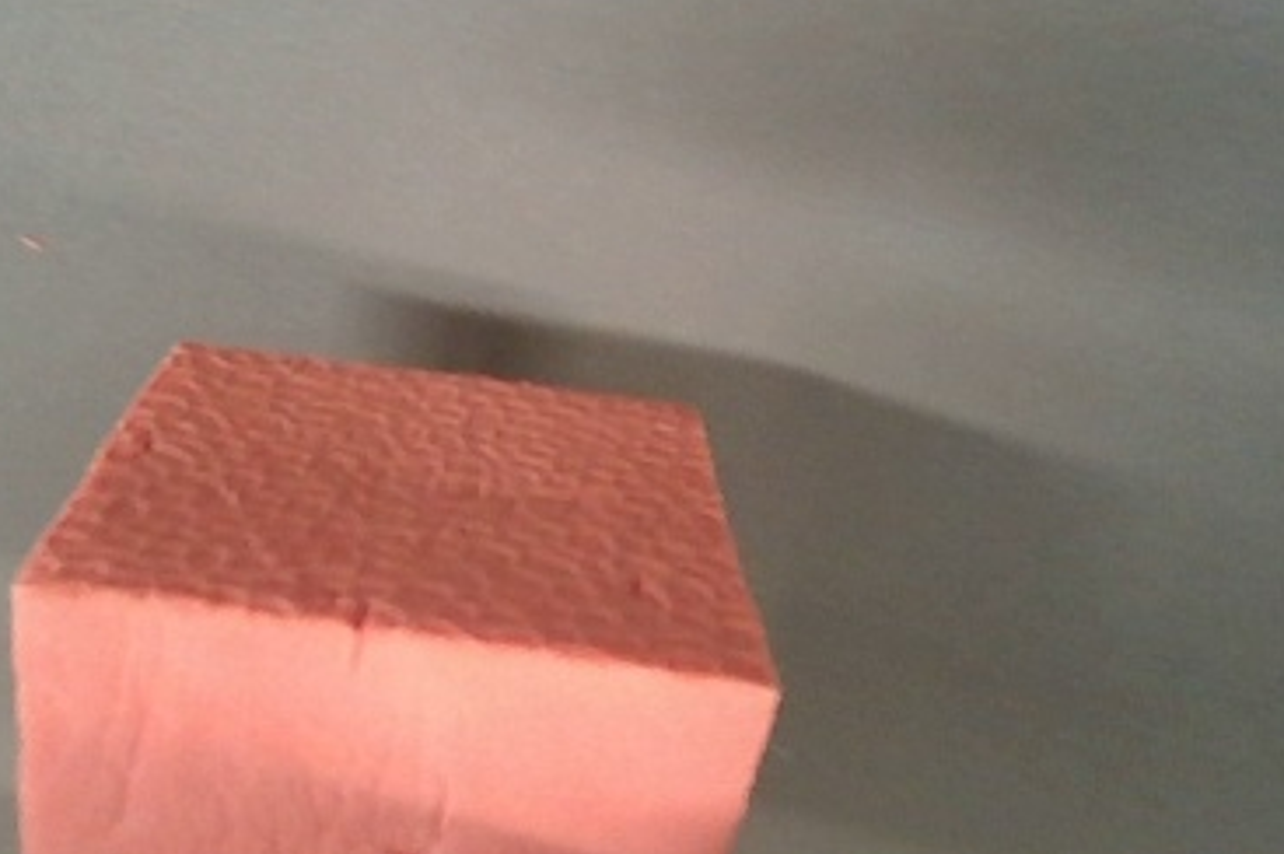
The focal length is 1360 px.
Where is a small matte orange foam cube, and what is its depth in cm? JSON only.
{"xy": [400, 680], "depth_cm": 10.7}
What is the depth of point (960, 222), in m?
0.172
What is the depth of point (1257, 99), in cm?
15.9
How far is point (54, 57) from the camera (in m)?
0.195
